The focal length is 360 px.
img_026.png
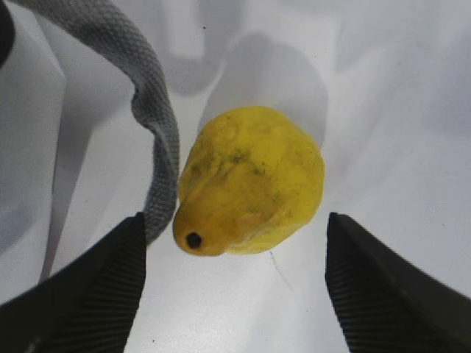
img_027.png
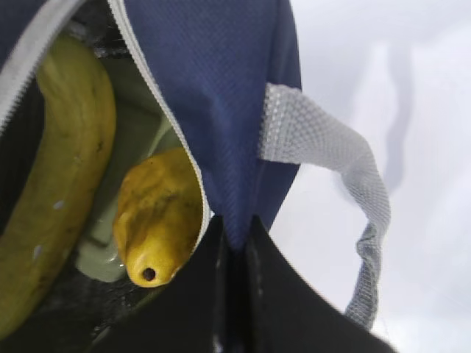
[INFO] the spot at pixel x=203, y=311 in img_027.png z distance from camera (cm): 6.8
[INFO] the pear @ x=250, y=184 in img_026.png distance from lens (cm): 15.3
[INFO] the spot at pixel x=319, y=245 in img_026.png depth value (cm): 22.5
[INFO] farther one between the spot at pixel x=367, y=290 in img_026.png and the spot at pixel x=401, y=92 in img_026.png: spot at pixel x=401, y=92 in img_026.png
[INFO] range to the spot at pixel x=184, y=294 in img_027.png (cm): 7.5
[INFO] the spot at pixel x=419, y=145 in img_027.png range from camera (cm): 26.4
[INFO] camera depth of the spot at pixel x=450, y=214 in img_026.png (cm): 21.6
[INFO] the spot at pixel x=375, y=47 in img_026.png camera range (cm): 20.6
